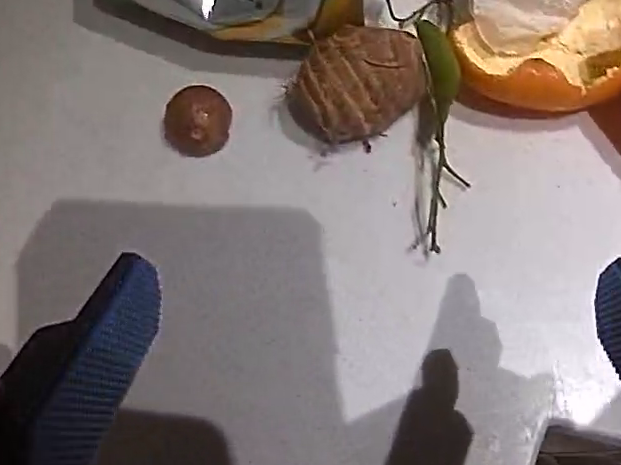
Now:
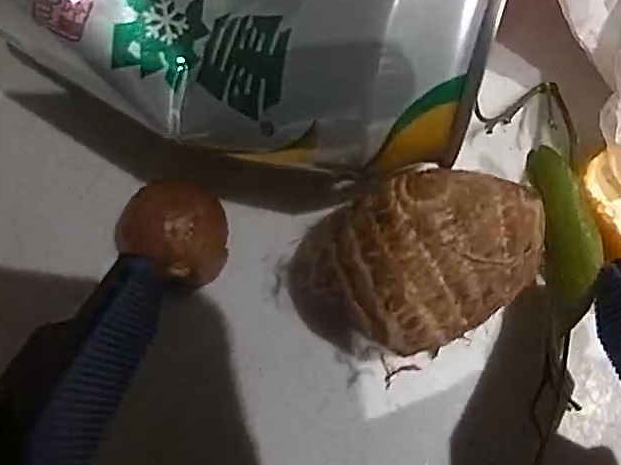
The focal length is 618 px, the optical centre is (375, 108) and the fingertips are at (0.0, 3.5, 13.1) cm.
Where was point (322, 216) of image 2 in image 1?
[299, 77]
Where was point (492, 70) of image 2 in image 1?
out of view
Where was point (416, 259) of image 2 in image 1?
[341, 65]
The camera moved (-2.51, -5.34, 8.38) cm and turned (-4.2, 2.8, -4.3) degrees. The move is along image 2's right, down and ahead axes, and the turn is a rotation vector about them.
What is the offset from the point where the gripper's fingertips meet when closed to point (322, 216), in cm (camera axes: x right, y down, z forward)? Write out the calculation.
Match in image 1: (299, 77)
Lens distortion: small
Corrected for the turn = (299, 77) rotated by (4.2, -2.8, 4.3) degrees = (272, 24)
Parallax in y = 24 - 216 = -192 px
Pixels from centre = 24 - 108 = -84 px
Depth = (focal length · move down - pixels from centre · move ahead) / parallax = (618 · (-5.34) - (-84) · 8.38) / (-192) = (-3300.12 - (-703.92)) / (-192) = -2596.2 / (-192) = 13.5 cm
Right of the camera = (x - centre x) · depth / focal length = (322 - 375) · 13.5 / 618 = -1.2 cm
Down from the camera = (y - centre y) · depth / focal length = (216 - 108) · 13.5 / 618 = 2.4 cm
From the fingertips = (right, down, depth) - fingertips = (-1.2, 2.4, 13.5) - (0.0, 3.5, 13.1) = (-1.2, -1.1, 0.4) cm
Between the fingers? maybe
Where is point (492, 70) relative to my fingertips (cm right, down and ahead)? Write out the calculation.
Match in image 1: out of view, so can't triangulate
Depth ≈ 15.7 cm
Right of the camera = (x - centre x) · depth / focal length = (492 - 375) · 15.7 / 618 = 3.0 cm
Down from the camera = (y - centre y) · depth / focal length = (70 - 108) · 15.7 / 618 = -1.0 cm
From the fingertips = (right, down, depth) - fingertips = (3.0, -1.0, 15.7) - (0.0, 3.5, 13.1) = (3.0, -4.5, 2.6) cm
Between the fingers? no
